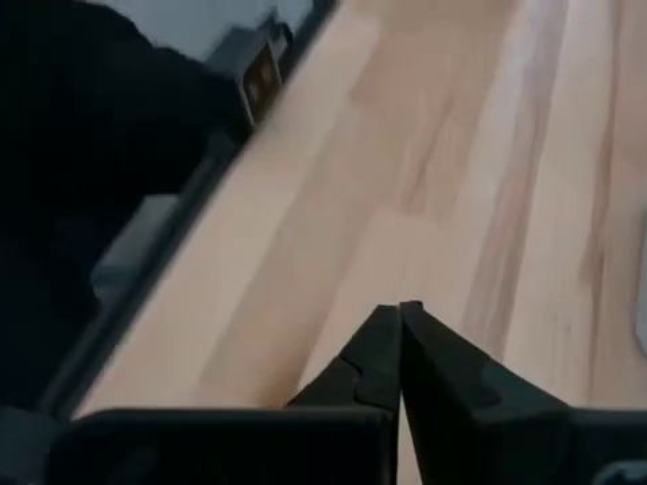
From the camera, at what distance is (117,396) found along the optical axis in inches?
8.39

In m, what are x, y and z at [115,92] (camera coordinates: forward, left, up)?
(0.311, 0.143, 0.104)

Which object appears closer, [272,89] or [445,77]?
[272,89]

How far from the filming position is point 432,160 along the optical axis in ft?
0.920

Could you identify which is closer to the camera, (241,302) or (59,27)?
(241,302)

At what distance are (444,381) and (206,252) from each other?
20.3 cm

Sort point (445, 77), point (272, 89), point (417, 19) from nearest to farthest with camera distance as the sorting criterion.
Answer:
point (272, 89) < point (445, 77) < point (417, 19)

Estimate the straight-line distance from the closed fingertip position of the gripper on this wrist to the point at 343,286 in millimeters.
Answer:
131

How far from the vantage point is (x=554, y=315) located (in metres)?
0.230

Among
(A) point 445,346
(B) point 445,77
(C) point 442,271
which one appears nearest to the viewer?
(A) point 445,346

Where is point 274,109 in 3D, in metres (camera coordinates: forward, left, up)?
(0.301, 0.033, 0.090)

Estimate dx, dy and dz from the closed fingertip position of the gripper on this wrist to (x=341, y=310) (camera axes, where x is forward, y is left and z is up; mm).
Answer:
(124, 8, -17)

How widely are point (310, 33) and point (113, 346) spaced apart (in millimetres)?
262

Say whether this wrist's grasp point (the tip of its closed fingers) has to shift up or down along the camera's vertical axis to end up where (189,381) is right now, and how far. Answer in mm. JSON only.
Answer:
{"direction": "down", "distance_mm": 49}

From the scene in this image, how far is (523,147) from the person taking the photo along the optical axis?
0.286 m

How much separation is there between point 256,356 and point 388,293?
0.252ft

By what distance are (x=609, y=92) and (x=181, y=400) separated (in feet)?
1.165

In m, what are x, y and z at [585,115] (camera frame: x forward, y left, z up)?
(0.301, -0.190, 0.092)

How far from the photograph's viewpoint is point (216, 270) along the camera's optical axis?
24.4 cm

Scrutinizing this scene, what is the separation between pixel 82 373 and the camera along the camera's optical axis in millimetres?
218

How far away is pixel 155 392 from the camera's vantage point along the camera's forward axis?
214mm

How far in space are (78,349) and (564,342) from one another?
249mm

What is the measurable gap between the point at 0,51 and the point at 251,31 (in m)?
0.189

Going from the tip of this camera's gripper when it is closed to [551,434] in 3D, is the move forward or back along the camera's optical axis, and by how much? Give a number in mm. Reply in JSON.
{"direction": "back", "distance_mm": 73}

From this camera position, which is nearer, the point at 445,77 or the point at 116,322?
the point at 116,322

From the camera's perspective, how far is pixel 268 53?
0.271 m

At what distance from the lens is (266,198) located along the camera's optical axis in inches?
10.47
